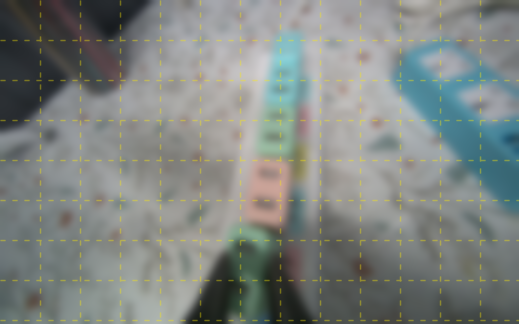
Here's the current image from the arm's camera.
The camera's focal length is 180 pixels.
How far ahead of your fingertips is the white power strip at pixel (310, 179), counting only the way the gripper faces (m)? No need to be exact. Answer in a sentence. Depth-wise, along the approach, the white power strip at pixel (310, 179) lies in front of the fingers by 0.07 m.
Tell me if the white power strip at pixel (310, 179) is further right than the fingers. yes
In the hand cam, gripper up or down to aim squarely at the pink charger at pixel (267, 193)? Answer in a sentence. Seen from the hand camera, aiming at the pink charger at pixel (267, 193) calls for a shift up.
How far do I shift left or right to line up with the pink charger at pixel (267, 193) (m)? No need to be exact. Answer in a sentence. The lateral offset of the pink charger at pixel (267, 193) from the gripper fingertips is 0.01 m to the right.
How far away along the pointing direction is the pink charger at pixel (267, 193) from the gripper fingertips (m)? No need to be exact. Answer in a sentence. The along-axis distance from the fingertips to the pink charger at pixel (267, 193) works out to 0.03 m.
